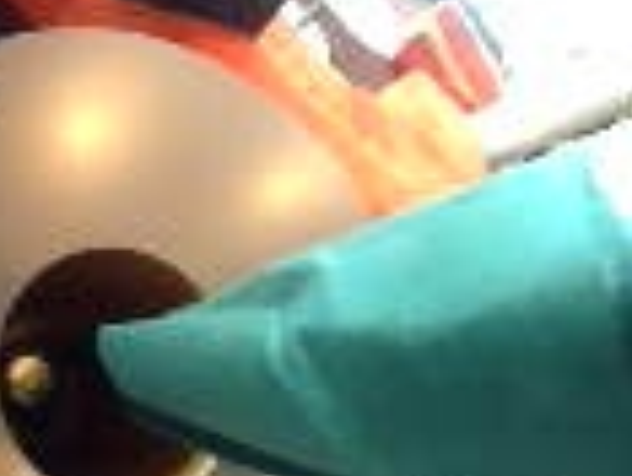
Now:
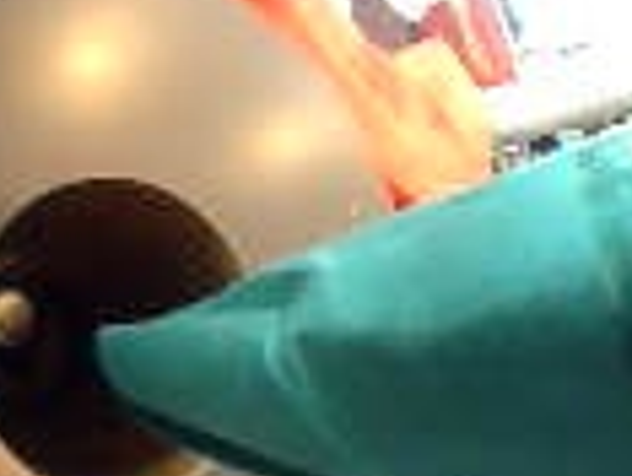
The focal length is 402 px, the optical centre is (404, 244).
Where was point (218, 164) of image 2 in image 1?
[213, 221]
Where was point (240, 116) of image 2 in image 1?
[228, 173]
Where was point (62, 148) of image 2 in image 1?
[62, 220]
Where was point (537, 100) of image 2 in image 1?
[527, 113]
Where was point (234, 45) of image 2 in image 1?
[216, 108]
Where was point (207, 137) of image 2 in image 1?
[200, 197]
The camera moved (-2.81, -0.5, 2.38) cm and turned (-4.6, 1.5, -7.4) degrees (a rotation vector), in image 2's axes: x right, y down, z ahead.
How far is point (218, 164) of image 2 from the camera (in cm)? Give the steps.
In image 1: (213, 221)
Lens distortion: too large to triangulate
Depth ~ 47.2 cm
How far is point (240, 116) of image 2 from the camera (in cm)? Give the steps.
In image 1: (228, 173)
Lens distortion: too large to triangulate
Depth ~ 51.2 cm
